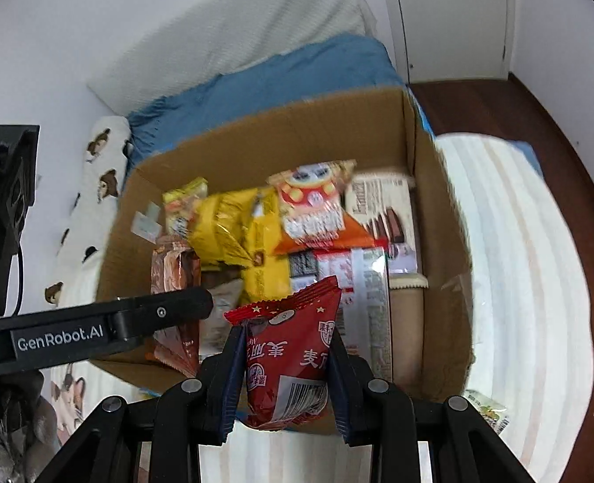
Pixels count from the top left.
I want the one farther from the camera, the surface at [489, 99] or the surface at [120, 452]. Answer: surface at [489, 99]
Tell me how much more distant the surface at [409, 294] is than the surface at [434, 356]. In inches, please. Answer: 2.2
I'd like to know which is nearer the camera: the surface at [399, 68] or the surface at [95, 159]. Answer: surface at [95, 159]
What depth would a depth sensor at the camera report for the surface at [241, 146]? In inches, please. Answer: 10.7
